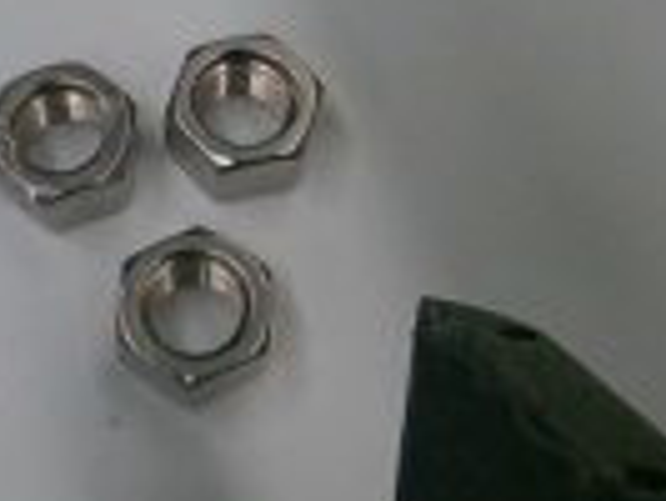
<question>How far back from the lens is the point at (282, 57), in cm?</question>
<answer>The camera is 16.6 cm from the point at (282, 57).</answer>
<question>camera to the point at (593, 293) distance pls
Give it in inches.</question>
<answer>6.7 in or so.</answer>
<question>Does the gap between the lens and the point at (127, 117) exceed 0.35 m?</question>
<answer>No</answer>
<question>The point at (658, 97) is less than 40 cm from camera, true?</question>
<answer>Yes</answer>
